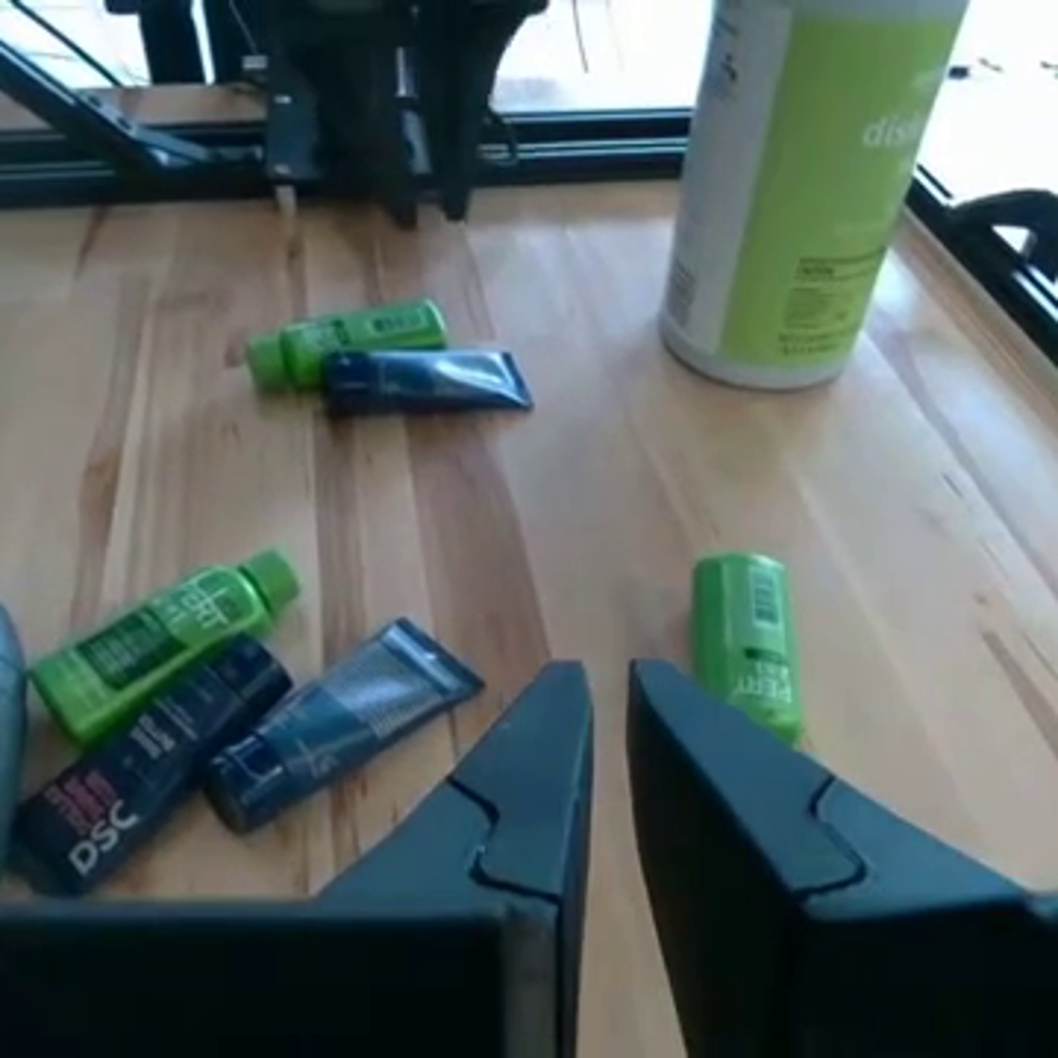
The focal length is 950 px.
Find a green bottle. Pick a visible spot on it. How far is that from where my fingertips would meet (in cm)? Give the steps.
Where the fingertips would meet: pixel (622, 688), depth ≈ 10.9 cm
Green bottle: pixel (104, 674), depth ≈ 33.0 cm
Forward = object depth - fingertip depth = 33.0 - 10.9 = 22.1 cm
Right of the fingertips ≈ -15.9 cm
Down from the fingertips ≈ 3.3 cm
Total distance = √(forward² + right² + down²) = √(22.1² + (-15.9)² + 3.3²) = 27.4 cm
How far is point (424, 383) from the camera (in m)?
0.46
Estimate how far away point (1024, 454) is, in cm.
47.2
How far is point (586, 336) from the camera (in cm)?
52.2
